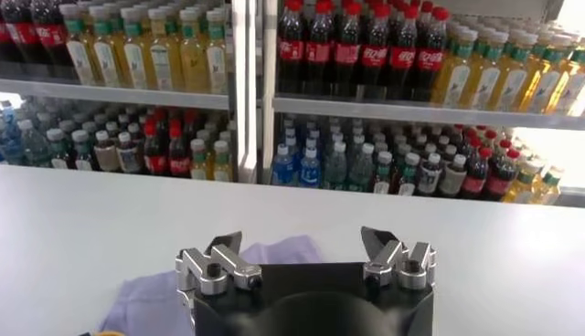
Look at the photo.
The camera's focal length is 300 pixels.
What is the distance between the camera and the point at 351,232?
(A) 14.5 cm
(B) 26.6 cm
B
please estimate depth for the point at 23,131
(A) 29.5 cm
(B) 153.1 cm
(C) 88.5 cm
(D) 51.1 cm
C
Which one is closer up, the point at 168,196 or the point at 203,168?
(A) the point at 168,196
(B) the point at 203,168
A
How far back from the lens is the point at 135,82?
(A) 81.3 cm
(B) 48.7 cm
A
